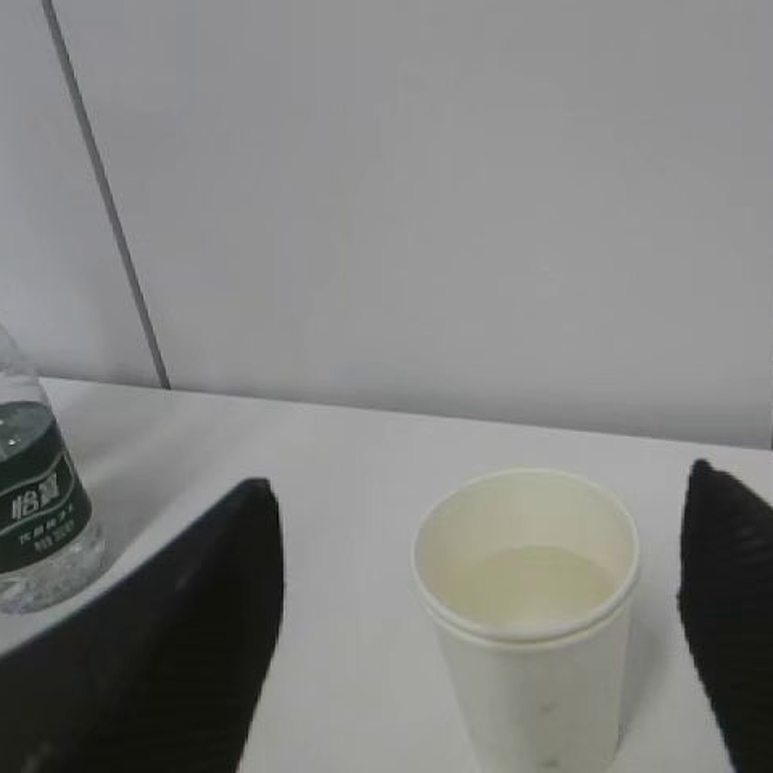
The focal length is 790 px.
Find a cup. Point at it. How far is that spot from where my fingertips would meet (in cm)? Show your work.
Where the fingertips would meet: at (480, 523), depth: about 12.1 cm
Cup: at (525, 556), depth: about 29.5 cm
Ahead = object depth - fingertip depth = 29.5 - 12.1 = 17.4 cm
Right of the fingertips: about 1.5 cm
Down from the fingertips: about 4.9 cm
Straight-line distance = sqrt(ahead^2 + right^2 + down^2) = sqrt(17.4^2 + 1.5^2 + 4.9^2) = 18.1 cm
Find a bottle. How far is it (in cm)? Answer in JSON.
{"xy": [36, 535], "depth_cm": 36.1}
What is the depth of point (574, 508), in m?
0.281
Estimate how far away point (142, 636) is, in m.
0.078
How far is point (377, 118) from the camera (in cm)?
42.2
